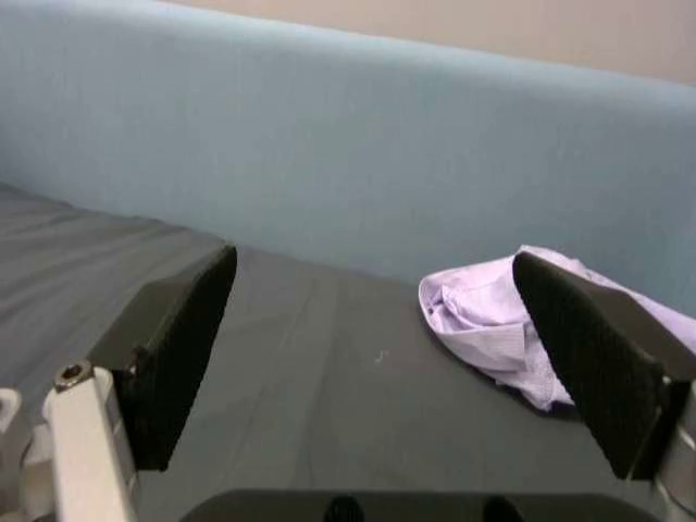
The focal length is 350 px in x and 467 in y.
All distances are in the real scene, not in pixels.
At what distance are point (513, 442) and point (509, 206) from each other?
420 millimetres

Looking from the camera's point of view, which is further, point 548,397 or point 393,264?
point 393,264

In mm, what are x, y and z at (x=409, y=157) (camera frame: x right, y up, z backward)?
(133, 162, -734)

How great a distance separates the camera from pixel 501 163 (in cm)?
70.9

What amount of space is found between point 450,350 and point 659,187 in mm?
504

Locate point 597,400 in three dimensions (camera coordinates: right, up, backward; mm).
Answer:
(65, -27, -90)

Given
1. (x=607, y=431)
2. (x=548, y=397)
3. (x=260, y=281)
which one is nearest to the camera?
(x=607, y=431)

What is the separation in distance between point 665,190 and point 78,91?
1.250 metres

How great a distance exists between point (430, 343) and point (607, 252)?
17.50 inches

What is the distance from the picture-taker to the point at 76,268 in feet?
1.866

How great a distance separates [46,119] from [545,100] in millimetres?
1107

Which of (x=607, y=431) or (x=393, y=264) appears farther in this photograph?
(x=393, y=264)

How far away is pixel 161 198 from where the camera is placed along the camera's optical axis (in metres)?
0.847

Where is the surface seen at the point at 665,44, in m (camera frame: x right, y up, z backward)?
(0.653, 0.331, -0.719)

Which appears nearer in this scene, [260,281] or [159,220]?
[260,281]

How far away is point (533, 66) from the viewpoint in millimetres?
666

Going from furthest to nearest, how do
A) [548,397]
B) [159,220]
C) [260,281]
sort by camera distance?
[159,220]
[260,281]
[548,397]

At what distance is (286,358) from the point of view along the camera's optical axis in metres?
0.491

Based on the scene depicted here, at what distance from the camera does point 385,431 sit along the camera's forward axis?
1.348 ft

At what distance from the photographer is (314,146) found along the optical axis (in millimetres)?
758

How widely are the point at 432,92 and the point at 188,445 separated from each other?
611mm

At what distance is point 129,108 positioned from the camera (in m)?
0.796

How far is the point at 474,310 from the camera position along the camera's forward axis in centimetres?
54.0
